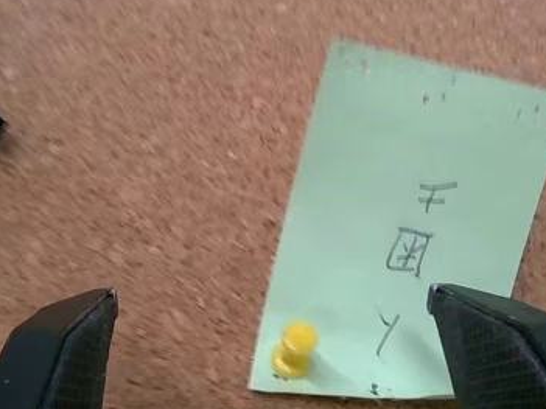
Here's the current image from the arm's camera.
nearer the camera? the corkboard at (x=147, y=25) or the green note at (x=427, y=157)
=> the green note
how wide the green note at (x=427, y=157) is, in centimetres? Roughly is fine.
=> approximately 5 cm
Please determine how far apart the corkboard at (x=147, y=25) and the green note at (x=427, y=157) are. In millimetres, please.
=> approximately 96 mm
